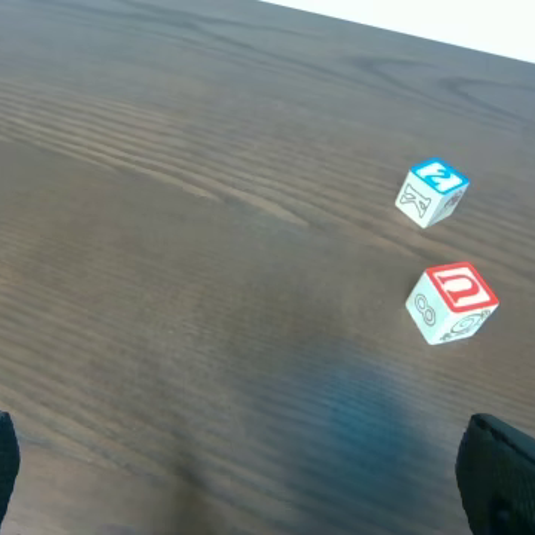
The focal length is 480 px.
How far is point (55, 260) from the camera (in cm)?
27.7
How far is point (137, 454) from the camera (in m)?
0.210
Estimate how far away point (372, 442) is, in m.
0.224
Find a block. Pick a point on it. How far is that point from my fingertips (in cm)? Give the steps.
Where the fingertips would meet: pixel (228, 439), depth ≈ 9.5 cm
Block: pixel (454, 302), depth ≈ 24.5 cm
Ahead = object depth - fingertip depth = 24.5 - 9.5 = 15.0 cm
Right of the fingertips ≈ 11.3 cm
Down from the fingertips ≈ -1.6 cm
Straight-line distance = sqrt(ahead^2 + right^2 + down^2) = sqrt(15.0^2 + 11.3^2 + (-1.6)^2) = 18.8 cm
